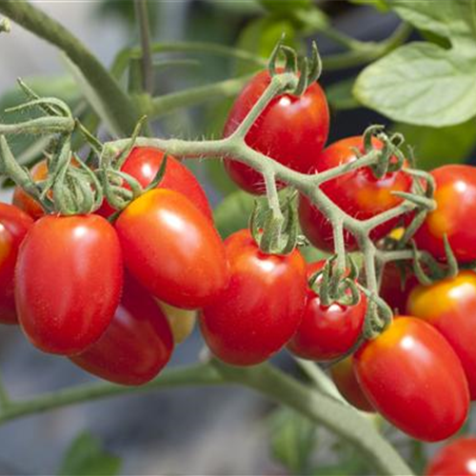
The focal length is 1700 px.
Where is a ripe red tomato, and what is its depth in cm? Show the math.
Location: (68, 282)
Endpoints: (56, 353), (79, 216)
Apparent size = √((79 − 56)² + (353 − 216)²) = 139 px
Actual size ≈ 3.9 cm
Depth = focal length × actual size ÷ apparent size = 1700 × 3.9 ÷ 139 = 47.7 cm
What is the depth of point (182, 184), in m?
0.508
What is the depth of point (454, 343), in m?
0.557
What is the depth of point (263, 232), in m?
0.507
